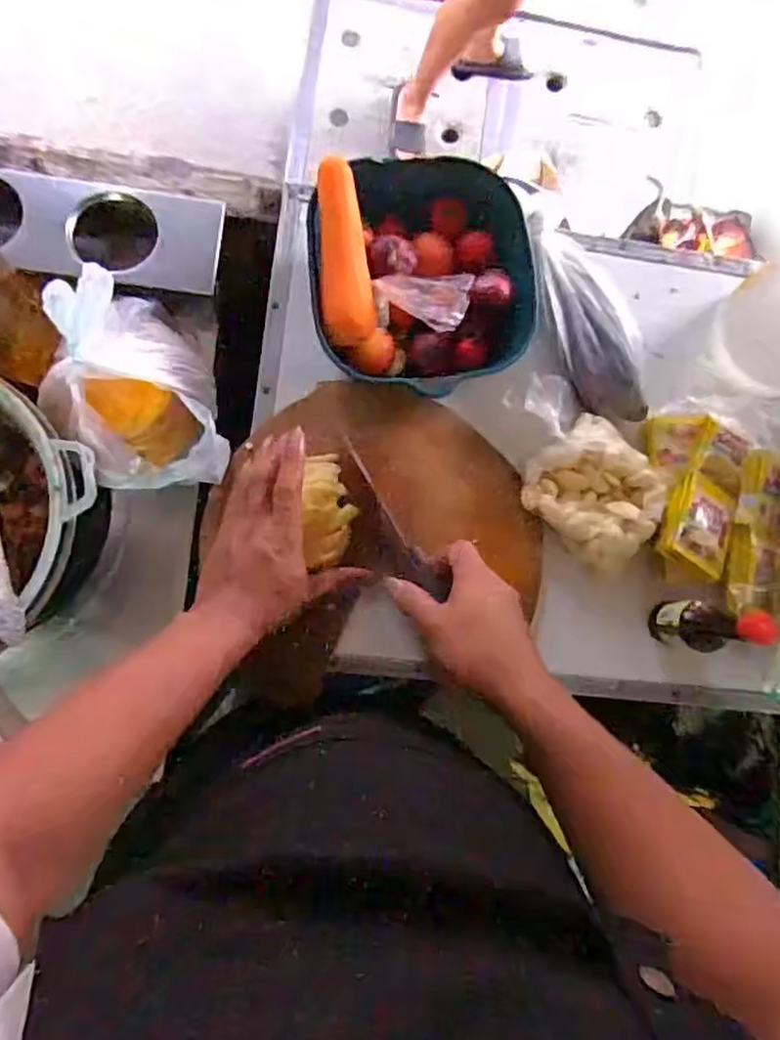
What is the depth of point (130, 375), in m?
0.53
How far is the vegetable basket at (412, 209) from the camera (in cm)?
62.8
